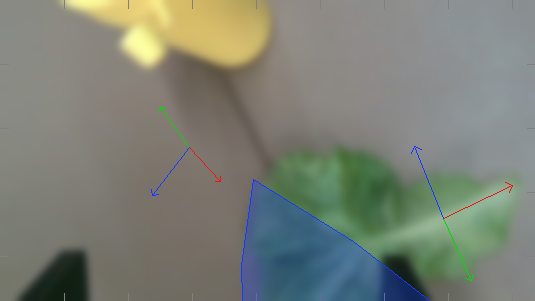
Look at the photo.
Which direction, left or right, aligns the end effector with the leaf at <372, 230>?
Right.

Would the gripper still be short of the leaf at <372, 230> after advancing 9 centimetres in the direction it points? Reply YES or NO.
YES.

